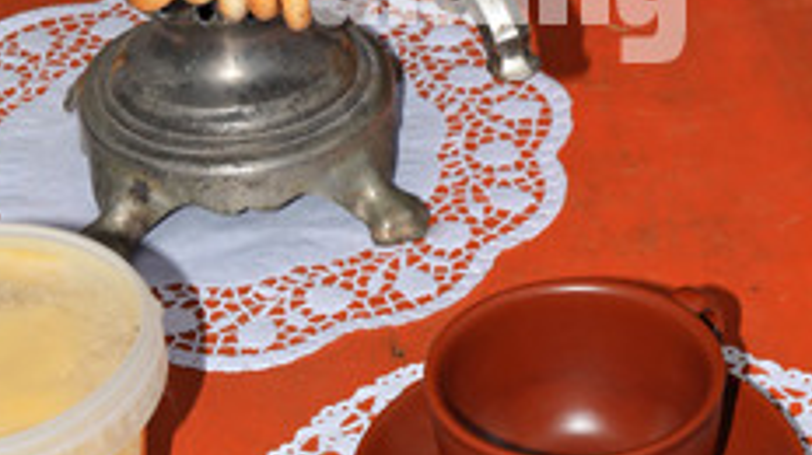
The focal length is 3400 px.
Q: The samovar base at (243, 124) is how far from the camera? In m, please. Roughly is fine.
A: around 1.3 metres
Q: Please compute the straight-line distance between the samovar base at (243, 124) and the brown ceramic cup at (582, 414). In m, please. Roughly is fine.
A: around 0.2 metres
Q: Find the distance between pixel (785, 323) and pixel (341, 239). In m, please. Roughly is fine.
A: around 0.2 metres
Q: distance camera the brown ceramic cup at (582, 414)
In m, please. Roughly is fine.
A: around 1.2 metres
Q: Could you check if pixel (729, 110) is closer to the camera than 0.7 metres?
A: no
